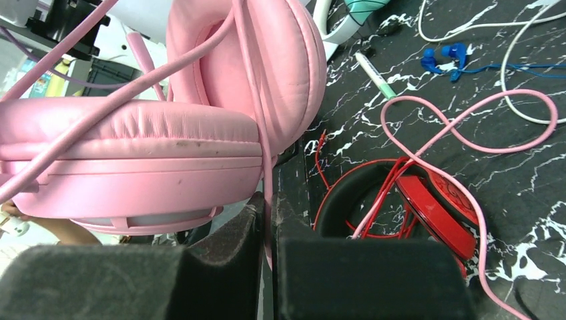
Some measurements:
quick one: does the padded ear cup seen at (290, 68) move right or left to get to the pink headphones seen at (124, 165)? left
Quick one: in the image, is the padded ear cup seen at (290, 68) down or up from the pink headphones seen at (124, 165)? up
